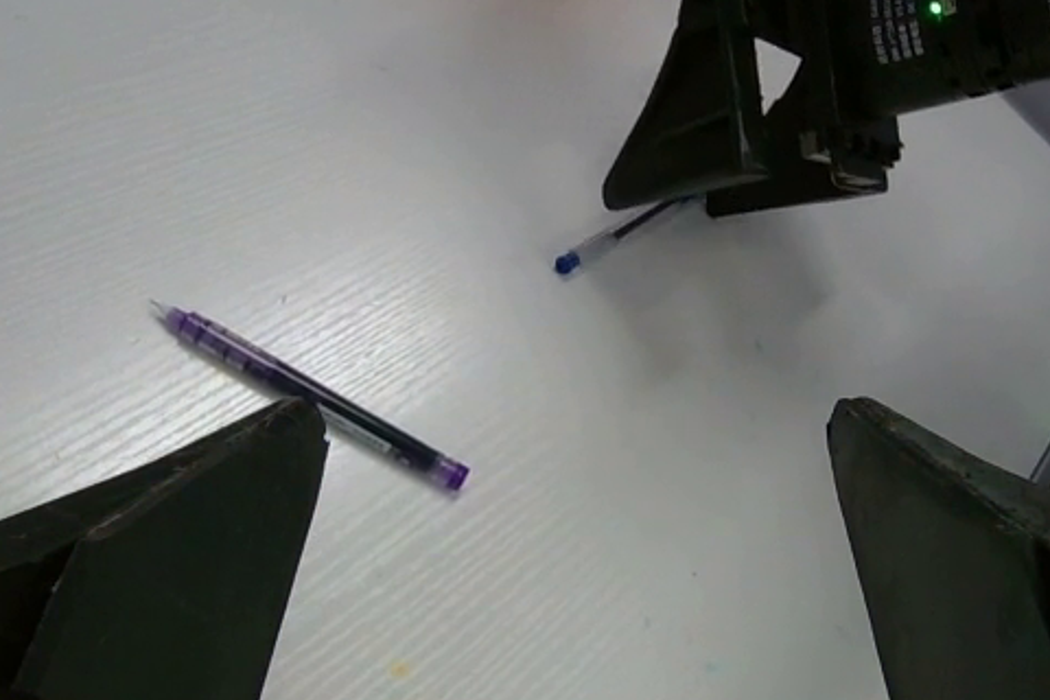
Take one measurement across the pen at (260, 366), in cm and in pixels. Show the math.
Physical span ≈ 12.1 cm
Edge pixels: (151, 304), (463, 481)
Span in pixels = √((463 − 151)² + (481 − 304)²) = 359 px
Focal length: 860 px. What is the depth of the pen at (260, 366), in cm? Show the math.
Distance from the camera = focal length × physical span ÷ span in pixels = 860 × 12.1 ÷ 359 = 29.0 cm
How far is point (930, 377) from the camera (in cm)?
43.8
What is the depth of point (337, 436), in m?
0.292
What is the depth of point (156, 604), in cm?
9.7
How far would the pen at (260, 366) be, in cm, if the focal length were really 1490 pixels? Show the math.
Distance from the camera = focal length × physical span ÷ span in pixels = 1490 × 12.1 ÷ 359 = 50.2 cm
